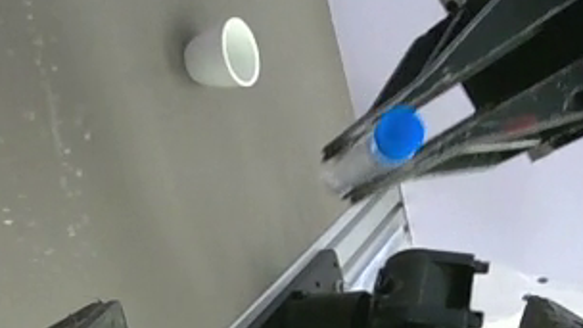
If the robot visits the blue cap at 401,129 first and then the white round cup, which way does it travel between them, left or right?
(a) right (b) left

b

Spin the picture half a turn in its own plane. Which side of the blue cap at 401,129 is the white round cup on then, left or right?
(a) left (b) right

b

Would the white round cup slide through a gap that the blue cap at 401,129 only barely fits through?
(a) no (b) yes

a

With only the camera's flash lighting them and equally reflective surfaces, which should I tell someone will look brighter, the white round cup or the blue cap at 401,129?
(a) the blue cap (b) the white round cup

a

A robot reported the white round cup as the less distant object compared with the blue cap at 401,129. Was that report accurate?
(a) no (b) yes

a

